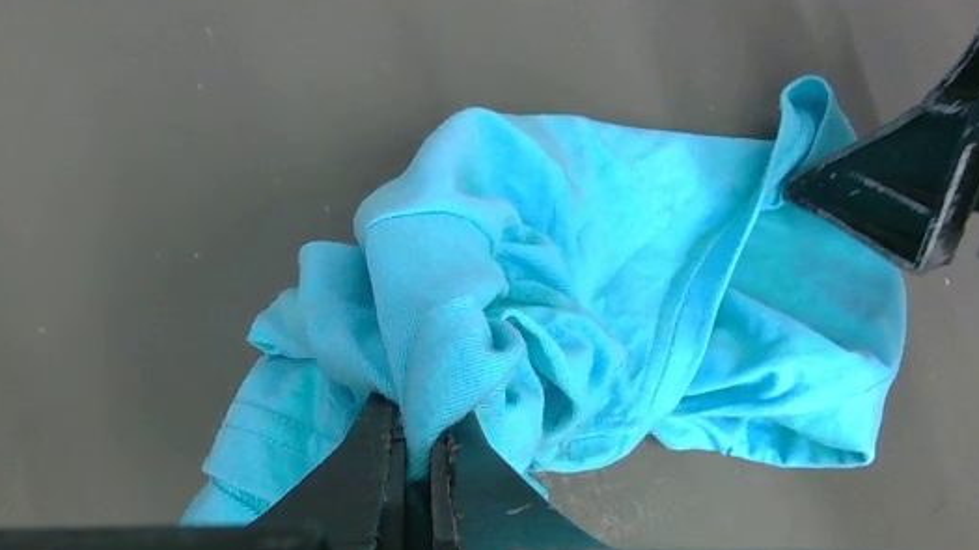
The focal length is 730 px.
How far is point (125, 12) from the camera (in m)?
0.300
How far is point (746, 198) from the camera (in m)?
0.338
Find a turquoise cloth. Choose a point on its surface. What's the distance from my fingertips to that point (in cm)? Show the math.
Where the fingertips would meet: pixel (420, 402), depth: about 14.9 cm
Turquoise cloth: pixel (595, 288), depth: about 31.2 cm
Ahead = object depth - fingertip depth = 31.2 - 14.9 = 16.3 cm
Right of the fingertips: about 7.6 cm
Down from the fingertips: about -2.8 cm
Straight-line distance = sqrt(ahead^2 + right^2 + down^2) = sqrt(16.3^2 + 7.6^2 + (-2.8)^2) = 18.2 cm
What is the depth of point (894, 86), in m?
0.389
